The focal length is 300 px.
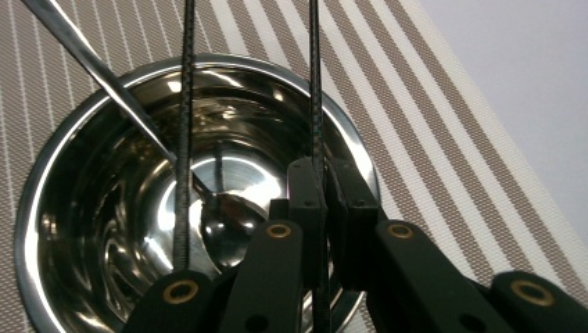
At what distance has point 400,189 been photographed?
17.8cm

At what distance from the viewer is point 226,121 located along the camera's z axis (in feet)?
0.518

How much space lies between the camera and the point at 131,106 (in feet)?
0.425

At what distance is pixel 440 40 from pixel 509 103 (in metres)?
0.065

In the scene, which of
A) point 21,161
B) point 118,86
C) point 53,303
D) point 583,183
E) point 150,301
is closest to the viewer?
point 150,301

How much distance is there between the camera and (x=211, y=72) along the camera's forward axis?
0.139 meters

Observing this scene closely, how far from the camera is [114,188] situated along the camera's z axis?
141 millimetres

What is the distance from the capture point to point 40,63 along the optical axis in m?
0.189

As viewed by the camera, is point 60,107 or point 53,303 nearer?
point 53,303

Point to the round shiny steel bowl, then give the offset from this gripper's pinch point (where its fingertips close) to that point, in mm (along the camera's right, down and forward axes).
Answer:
[104,229], offset (-97, 21, 24)

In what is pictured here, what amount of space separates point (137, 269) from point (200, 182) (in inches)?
1.98

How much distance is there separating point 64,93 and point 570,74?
346 mm

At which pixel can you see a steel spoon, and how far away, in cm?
[140,117], 13.1 cm

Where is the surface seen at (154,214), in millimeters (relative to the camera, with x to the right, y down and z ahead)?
(-72, 25, 155)

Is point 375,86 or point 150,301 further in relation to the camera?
point 375,86

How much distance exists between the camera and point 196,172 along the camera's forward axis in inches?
6.49

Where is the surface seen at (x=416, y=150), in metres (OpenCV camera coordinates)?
(0.077, -0.010, 0.188)

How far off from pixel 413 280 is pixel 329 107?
91 millimetres

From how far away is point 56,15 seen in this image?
0.116 m
